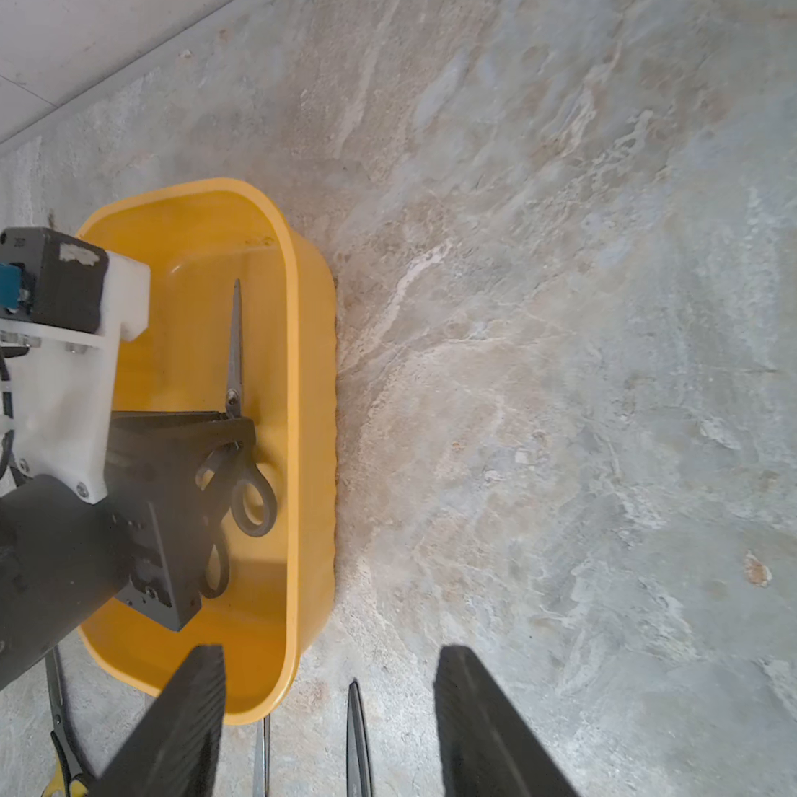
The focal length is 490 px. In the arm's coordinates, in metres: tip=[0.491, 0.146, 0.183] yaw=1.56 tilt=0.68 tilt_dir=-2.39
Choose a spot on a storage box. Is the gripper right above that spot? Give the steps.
Storage box: at (312, 381)
Where the gripper would land: (495, 505)
Error right in the picture: about -0.077 m
Error up in the picture: about 0.056 m
Picture right, in the arm's axes = (cos(yaw), sin(yaw)) = (cos(1.56), sin(1.56)) = (0.011, 1.000)
Picture up, in the arm's axes = (-sin(yaw), cos(yaw)) = (-1.000, 0.011)
Move = error right * picture right + error up * picture up = -0.077 * (0.011, 1.000) + 0.056 * (-1.000, 0.011) = (-0.057, -0.076) m
New position = tip + move = (0.491, 0.146) + (-0.057, -0.076) = (0.434, 0.070) m
Length of the move = sqrt((-0.057)^2 + (-0.076)^2) = 0.095 m
Lined up (within 0.02 m)? 0.095 >= 0.02, so no
